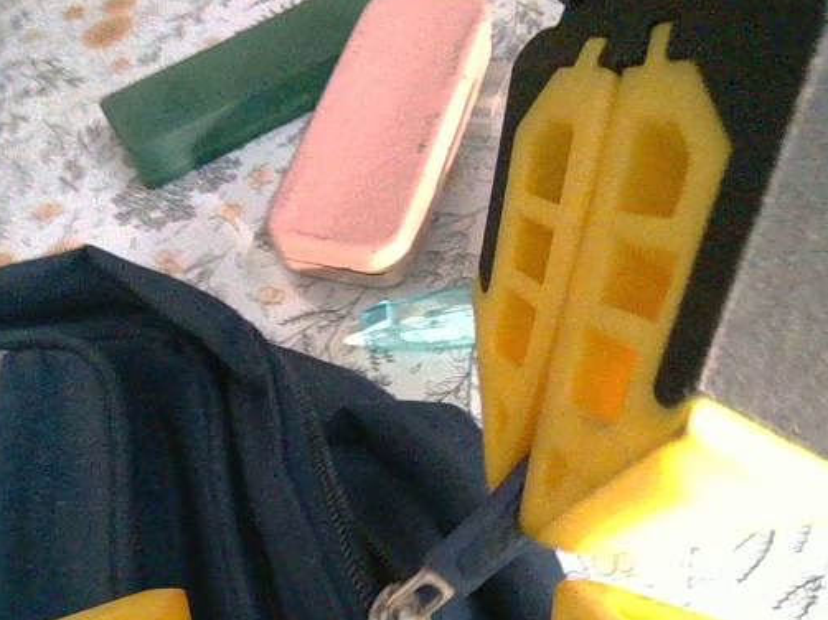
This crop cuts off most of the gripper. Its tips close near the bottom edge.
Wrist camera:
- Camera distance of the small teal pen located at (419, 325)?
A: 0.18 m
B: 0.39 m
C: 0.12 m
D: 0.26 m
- D
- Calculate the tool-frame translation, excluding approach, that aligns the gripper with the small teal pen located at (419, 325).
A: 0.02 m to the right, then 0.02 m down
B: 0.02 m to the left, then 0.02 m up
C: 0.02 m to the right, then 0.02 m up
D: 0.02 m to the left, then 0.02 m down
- A
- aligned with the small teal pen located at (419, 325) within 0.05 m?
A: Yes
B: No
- A
